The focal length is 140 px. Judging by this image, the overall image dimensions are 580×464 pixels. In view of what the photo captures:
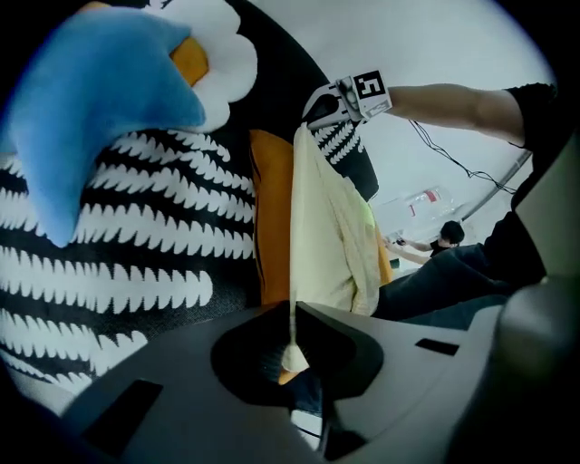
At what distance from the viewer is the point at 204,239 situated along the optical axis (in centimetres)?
16.7

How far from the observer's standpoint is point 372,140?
0.551 m

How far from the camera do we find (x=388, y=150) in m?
0.612

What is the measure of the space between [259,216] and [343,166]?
0.534 metres

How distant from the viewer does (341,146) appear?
480mm

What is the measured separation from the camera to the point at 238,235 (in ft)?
0.693

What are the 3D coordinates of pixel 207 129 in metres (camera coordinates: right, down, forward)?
(-0.166, -0.204, 0.205)

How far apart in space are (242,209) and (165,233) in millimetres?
128

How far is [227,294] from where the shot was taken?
6.67 inches

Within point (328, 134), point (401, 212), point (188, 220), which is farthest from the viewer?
point (401, 212)

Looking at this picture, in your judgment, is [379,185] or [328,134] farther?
[379,185]

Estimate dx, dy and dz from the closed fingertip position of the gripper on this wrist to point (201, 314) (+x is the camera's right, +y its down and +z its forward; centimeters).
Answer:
(-11.7, 4.6, 2.3)

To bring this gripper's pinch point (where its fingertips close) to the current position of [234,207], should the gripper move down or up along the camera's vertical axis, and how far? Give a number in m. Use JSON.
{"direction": "up", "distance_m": 0.096}

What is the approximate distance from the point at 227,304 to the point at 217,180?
20.0cm

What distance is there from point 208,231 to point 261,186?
0.120 metres

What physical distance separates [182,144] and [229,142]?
0.112 m

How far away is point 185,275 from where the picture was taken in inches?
5.35

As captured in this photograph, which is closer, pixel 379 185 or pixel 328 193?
pixel 328 193

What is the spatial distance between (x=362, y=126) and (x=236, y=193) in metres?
0.623

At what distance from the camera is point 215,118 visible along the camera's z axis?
0.208 meters

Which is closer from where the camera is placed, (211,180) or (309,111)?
(211,180)

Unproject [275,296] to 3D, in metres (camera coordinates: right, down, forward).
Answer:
(-0.020, 0.083, 0.167)

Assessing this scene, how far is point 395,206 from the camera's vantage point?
1.161 m

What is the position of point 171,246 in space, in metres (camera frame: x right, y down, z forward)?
(-0.146, 0.016, 0.134)

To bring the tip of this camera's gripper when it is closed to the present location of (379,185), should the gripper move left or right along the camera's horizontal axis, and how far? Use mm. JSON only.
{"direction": "right", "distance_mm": 670}

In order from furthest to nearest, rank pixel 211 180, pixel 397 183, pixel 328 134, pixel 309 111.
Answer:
1. pixel 397 183
2. pixel 328 134
3. pixel 309 111
4. pixel 211 180

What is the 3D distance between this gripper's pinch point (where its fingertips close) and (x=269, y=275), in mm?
80
